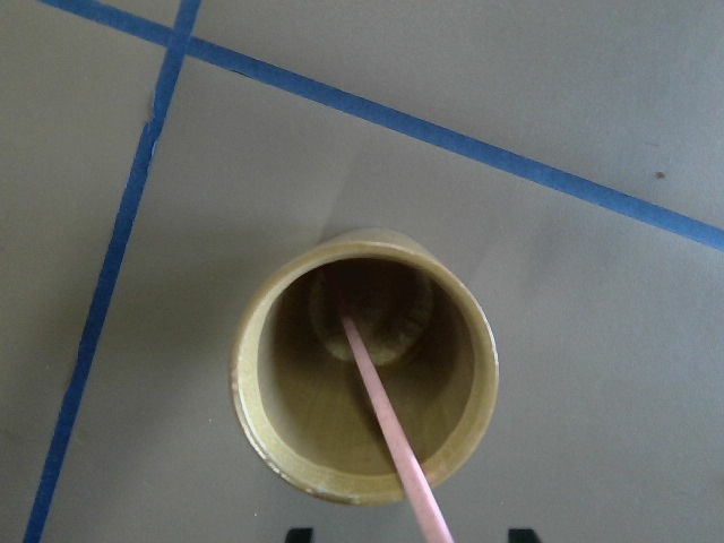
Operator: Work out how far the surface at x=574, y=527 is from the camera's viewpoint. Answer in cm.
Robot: 30.0
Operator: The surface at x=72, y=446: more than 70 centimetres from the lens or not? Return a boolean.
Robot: false
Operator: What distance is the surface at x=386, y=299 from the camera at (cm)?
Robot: 27.8
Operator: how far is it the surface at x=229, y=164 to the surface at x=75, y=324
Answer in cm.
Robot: 12.7
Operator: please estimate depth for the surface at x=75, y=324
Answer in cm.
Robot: 29.5
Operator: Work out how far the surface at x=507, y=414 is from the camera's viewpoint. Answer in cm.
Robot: 29.2
